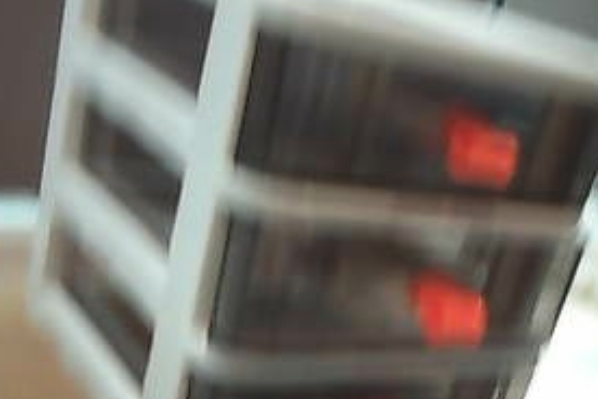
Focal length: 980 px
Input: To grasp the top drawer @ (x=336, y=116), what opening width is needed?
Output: About 3.4 cm.
